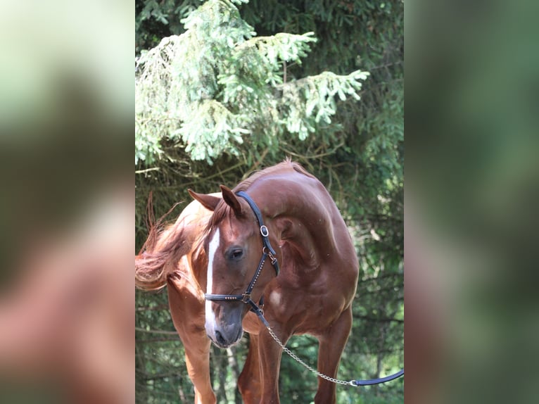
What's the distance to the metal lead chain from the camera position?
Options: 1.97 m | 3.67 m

3.67 m

